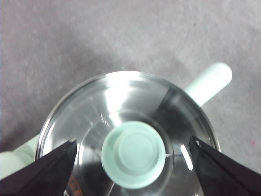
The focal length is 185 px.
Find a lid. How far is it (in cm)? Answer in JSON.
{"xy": [118, 98], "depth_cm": 19.4}
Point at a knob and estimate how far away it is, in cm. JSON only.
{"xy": [134, 154], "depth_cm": 12.1}
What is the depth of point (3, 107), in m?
0.307
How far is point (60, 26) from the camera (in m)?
0.367
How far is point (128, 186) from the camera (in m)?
0.134
